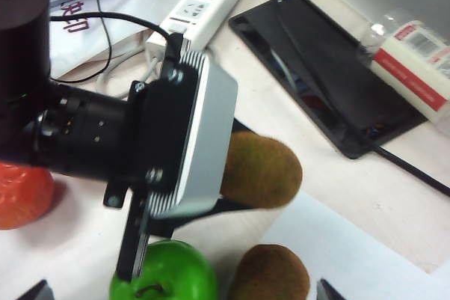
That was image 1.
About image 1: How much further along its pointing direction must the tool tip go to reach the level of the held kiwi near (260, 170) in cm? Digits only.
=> 11.8
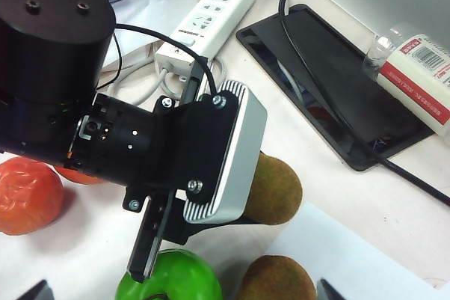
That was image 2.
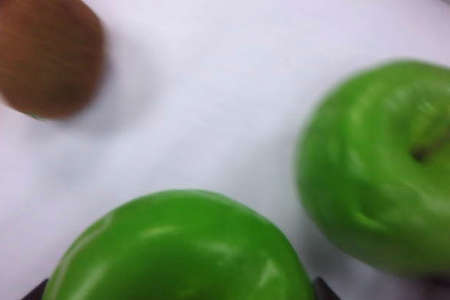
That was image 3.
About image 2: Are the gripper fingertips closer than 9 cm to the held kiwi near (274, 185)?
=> nope
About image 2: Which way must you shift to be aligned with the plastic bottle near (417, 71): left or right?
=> right
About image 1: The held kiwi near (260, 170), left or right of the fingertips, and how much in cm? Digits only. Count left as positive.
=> -3.6
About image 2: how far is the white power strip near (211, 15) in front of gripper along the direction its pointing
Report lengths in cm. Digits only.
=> 41.8
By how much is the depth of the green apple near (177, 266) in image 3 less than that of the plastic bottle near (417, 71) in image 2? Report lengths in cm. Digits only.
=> 24.6
